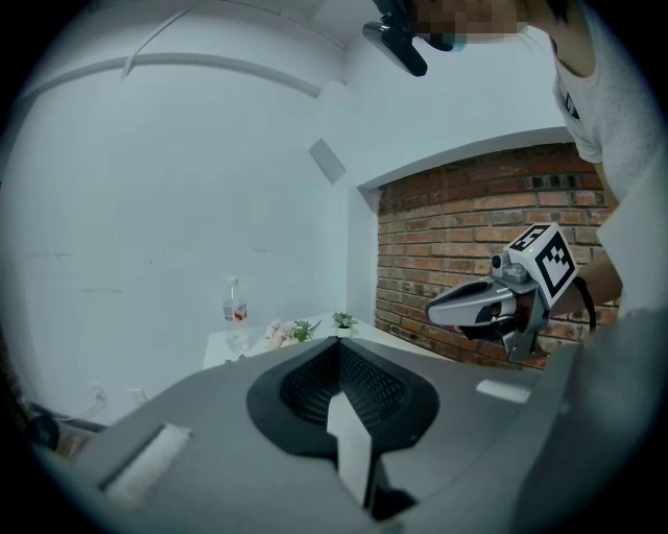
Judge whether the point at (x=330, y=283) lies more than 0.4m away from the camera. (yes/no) yes
